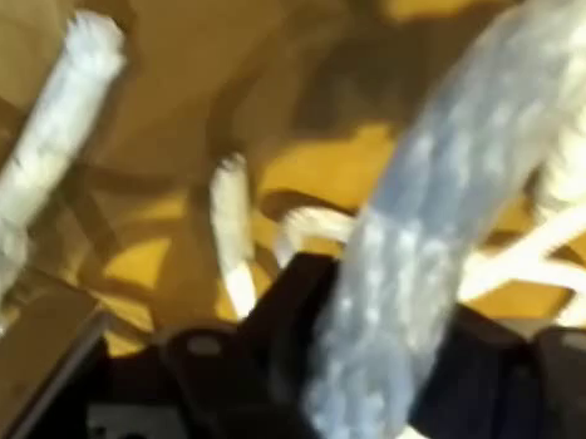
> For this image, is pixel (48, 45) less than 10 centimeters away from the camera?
No
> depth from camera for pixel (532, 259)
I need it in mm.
249
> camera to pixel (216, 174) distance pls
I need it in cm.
23.1
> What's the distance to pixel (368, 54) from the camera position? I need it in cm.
22.6
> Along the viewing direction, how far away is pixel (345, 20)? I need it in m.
0.221
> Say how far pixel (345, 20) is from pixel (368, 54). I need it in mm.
11
